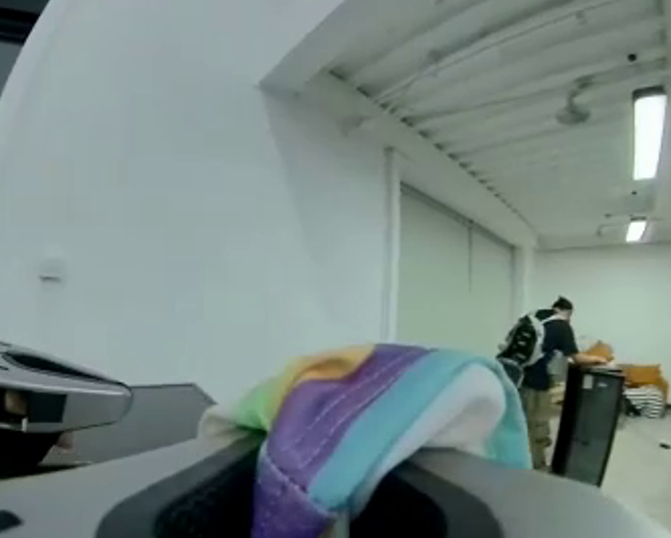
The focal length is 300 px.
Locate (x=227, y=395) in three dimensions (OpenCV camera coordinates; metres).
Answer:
(-0.490, 0.579, 1.267)

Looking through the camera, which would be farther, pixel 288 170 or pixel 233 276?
pixel 288 170

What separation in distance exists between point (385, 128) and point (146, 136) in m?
1.542

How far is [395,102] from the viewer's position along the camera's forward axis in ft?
6.410

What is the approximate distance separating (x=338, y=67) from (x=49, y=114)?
1518mm

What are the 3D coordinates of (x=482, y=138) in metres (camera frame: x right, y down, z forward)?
(1.201, -1.061, 2.284)

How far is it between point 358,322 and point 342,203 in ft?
2.464

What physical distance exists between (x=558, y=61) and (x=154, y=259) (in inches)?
90.46

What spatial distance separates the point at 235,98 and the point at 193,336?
1.182 meters

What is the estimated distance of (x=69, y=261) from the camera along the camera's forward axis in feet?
2.861

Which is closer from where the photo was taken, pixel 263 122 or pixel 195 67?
pixel 195 67

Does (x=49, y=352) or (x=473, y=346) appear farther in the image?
(x=473, y=346)

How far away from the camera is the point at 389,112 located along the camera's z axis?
2064mm

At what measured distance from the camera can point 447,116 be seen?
2.049 metres

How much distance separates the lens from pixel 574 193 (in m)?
3.004

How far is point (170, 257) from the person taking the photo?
114.4 cm

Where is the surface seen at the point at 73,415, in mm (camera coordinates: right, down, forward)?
(-156, 88, 133)

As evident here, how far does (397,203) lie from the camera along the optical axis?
2206 millimetres

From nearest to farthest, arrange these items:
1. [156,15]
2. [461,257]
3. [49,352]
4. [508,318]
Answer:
[49,352]
[156,15]
[461,257]
[508,318]

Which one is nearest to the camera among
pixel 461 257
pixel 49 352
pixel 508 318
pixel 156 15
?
pixel 49 352

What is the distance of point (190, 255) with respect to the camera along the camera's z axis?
3.954 ft

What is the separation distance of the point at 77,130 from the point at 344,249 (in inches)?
58.14

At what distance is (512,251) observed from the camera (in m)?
4.644
